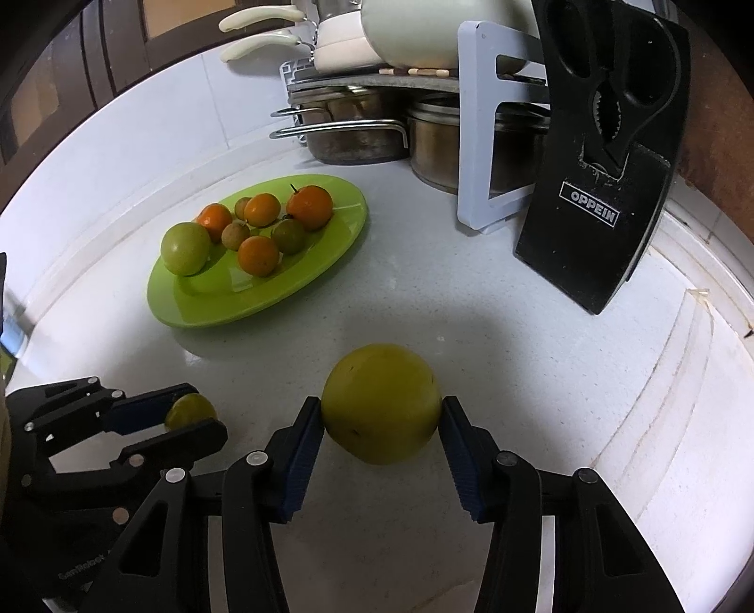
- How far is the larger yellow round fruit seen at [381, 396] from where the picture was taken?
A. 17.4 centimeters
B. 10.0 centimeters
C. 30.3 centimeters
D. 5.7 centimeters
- B.
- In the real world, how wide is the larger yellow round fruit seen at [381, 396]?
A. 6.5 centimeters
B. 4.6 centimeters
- B.
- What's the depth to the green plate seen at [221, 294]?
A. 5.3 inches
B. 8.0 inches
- B.
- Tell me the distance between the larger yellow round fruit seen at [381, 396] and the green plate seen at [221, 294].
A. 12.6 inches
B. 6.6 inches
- B.
